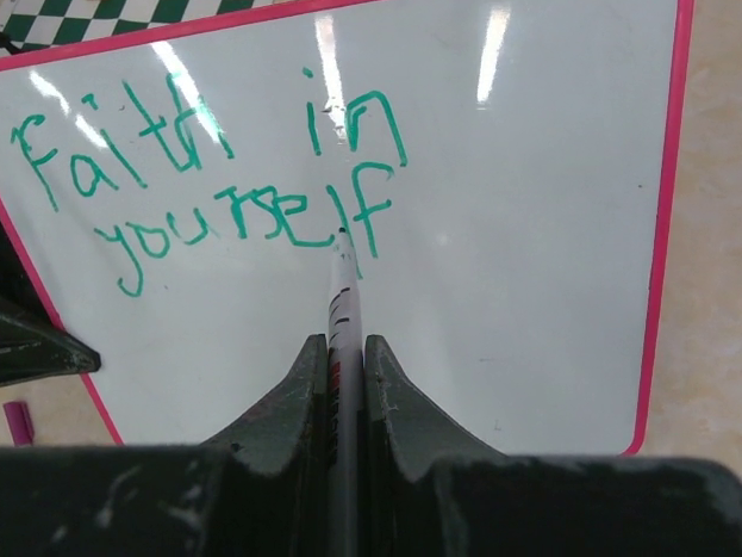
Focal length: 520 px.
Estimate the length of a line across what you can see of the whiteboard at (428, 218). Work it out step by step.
Physical span ≈ 34.9 cm
Opposite edges: (2, 218), (667, 218)
Span in the image = 667 − 2 = 665 px
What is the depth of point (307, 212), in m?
0.262
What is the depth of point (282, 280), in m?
0.283
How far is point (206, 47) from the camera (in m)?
0.230
